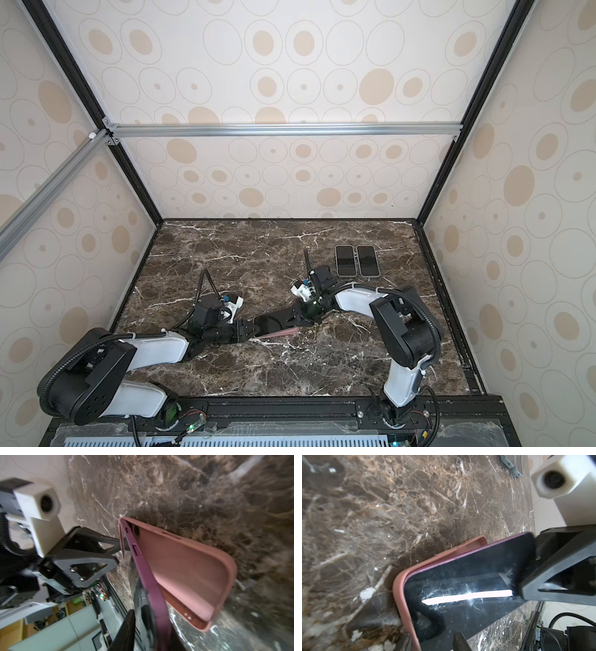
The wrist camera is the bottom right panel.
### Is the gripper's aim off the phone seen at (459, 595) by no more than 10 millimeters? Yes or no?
No

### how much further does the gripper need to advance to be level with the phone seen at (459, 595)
Approx. 26 millimeters

